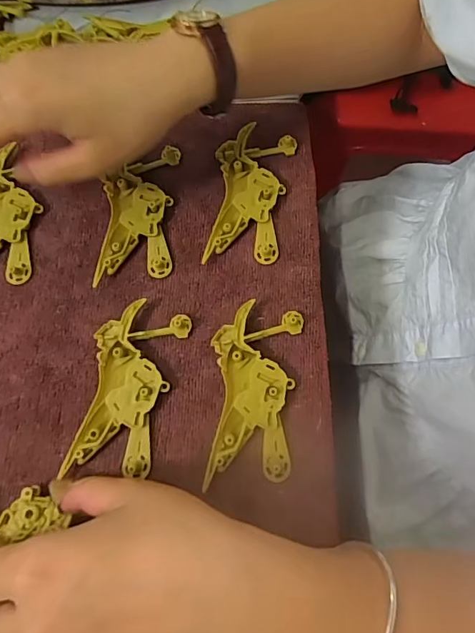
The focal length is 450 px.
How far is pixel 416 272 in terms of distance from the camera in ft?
1.12

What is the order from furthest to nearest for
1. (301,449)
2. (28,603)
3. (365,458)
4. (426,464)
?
(365,458) > (426,464) > (301,449) > (28,603)

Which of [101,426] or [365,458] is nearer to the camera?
[101,426]

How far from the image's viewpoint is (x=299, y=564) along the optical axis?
214 millimetres

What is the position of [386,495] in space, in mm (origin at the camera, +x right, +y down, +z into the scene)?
(122, 138, 385)

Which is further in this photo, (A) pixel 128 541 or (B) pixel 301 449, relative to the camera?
(B) pixel 301 449

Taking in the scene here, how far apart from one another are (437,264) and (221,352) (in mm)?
167

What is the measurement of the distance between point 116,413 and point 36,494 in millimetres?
57

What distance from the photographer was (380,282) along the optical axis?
381 millimetres

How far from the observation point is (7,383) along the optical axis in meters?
0.31

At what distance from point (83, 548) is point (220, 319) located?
138 millimetres

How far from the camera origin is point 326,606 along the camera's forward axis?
0.682ft

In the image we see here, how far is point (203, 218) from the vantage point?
12.32 inches

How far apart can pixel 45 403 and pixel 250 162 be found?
20.3 cm

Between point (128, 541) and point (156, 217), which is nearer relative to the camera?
point (128, 541)

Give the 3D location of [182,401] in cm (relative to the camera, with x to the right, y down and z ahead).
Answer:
(-3.1, 4.7, 29.4)

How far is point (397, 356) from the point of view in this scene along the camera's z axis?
36.2cm

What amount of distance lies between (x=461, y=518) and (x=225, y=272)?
0.25 metres

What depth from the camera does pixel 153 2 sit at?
357 mm

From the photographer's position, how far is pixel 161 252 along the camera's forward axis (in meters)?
0.31

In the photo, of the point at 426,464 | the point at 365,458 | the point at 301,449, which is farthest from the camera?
the point at 365,458

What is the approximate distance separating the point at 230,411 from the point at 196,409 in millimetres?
23

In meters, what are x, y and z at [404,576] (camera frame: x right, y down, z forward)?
(0.078, 0.115, 0.225)
